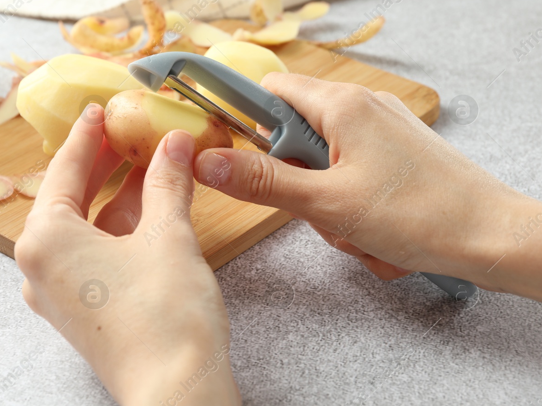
### What is the length of the fresh potato located at (x=155, y=122) at its widest or tallest, whichever is longer?
A) 47.9 centimeters
B) 11.3 centimeters
C) 23.2 centimeters
D) 5.5 centimeters
D

### In the real world, how long is the vegetable peeler?
A) 17.5 centimeters
B) 28.5 centimeters
C) 46.4 centimeters
A

### What's the distance from my viewpoint to the fresh potato located at (x=155, y=122)?
A) 41.0 centimeters
B) 22.1 centimeters
A

